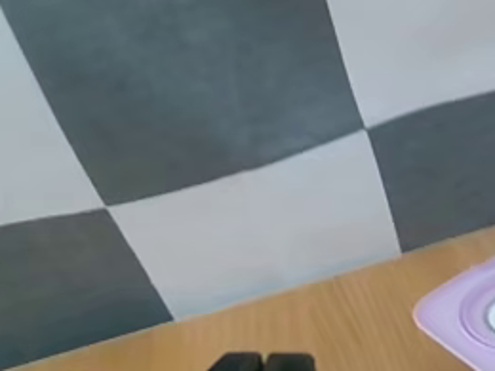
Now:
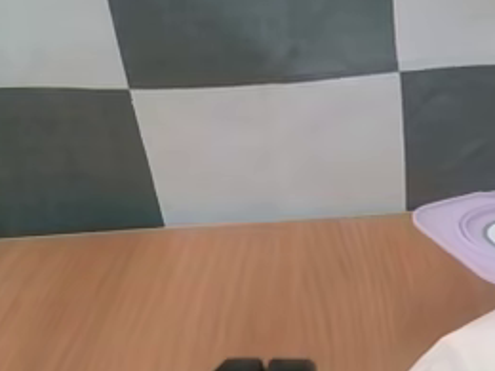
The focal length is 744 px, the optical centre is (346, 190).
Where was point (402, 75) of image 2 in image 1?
[369, 131]
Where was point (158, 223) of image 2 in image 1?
[168, 318]
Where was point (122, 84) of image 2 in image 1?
[98, 204]
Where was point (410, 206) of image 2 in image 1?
[405, 250]
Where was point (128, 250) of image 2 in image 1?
[144, 355]
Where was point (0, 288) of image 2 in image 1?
out of view
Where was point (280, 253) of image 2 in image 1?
[291, 330]
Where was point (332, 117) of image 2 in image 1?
[310, 185]
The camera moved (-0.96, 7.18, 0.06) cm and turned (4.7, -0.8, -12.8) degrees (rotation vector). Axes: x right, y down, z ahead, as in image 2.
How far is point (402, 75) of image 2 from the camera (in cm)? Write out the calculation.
Same point in image 1: (369, 131)
Lens distortion: small
Corrected for the turn = (369, 131) rotated by (-4.7, 0.8, 12.8) degrees = (385, 199)
Disparity in y = 199 - 75 = 124 px
Pixels from centre = 199 - 190 = 9 px
Depth = (focal length × move down - pixels from centre × move ahead) / disparity = (744 × 7.18 - 9 × 0.06) / 124 = (5341.92 - 0.54) / 124 = 5341.38 / 124 = 43.1 cm
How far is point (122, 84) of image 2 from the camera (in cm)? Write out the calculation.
Same point in image 1: (98, 204)
Lens distortion: small
Corrected for the turn = (98, 204) rotated by (-4.7, 0.8, 12.8) degrees = (105, 210)
Disparity in y = 210 - 84 = 126 px
Pixels from centre = 210 - 190 = 20 px
Depth = (focal length × move down - pixels from centre × move ahead) / disparity = (744 × 7.18 - 20 × 0.06) / 126 = (5341.92 - 1.2) / 126 = 5340.72 / 126 = 42.4 cm
